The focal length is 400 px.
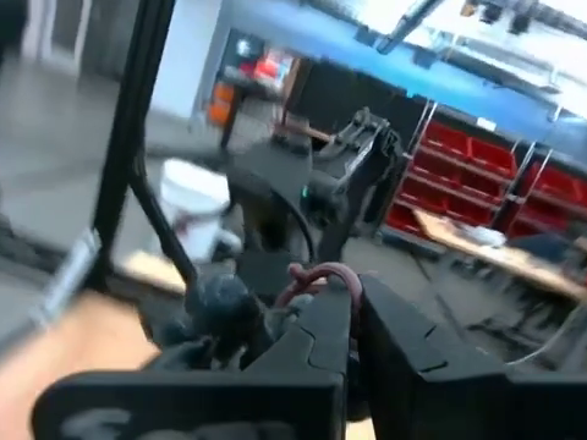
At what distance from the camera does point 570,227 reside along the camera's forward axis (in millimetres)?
3815

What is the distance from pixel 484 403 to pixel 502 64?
16.010ft

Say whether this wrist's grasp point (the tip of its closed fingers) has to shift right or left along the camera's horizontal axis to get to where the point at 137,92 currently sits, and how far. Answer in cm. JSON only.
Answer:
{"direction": "left", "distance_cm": 23.9}

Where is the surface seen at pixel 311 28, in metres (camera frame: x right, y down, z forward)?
(0.202, -2.127, 4.389)

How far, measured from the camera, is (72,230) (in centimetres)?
252.6

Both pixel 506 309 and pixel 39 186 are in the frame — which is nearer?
pixel 39 186

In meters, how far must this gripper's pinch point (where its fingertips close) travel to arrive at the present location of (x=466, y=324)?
3.294

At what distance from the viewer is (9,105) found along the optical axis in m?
3.974

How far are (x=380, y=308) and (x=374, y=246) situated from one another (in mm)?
4085

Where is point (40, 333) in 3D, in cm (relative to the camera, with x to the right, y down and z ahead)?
(-34.7, 15.6, 55.4)

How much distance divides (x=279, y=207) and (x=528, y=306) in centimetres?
331.1

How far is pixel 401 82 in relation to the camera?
4.410 m

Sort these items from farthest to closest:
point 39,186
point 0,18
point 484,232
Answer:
point 39,186 > point 484,232 > point 0,18

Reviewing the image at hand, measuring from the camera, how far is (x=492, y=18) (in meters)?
3.723

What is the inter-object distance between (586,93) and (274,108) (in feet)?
11.383

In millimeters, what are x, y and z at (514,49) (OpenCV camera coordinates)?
(2233, -1723, 3875)

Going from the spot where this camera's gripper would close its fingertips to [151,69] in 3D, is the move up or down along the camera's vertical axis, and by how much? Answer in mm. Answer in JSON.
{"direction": "up", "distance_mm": 236}

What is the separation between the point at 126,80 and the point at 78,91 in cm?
525.4

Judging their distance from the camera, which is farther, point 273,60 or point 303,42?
point 303,42

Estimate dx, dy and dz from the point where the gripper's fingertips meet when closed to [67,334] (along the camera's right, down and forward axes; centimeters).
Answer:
(-33.3, 14.3, 45.9)

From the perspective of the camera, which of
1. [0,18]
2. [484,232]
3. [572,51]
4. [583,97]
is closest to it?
[0,18]

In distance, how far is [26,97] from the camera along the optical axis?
437.5 cm

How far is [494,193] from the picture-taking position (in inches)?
152.43

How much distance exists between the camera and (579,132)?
13.753 feet

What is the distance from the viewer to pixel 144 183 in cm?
61.9

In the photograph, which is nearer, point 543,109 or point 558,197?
point 558,197

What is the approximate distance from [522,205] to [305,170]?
422.9 centimetres
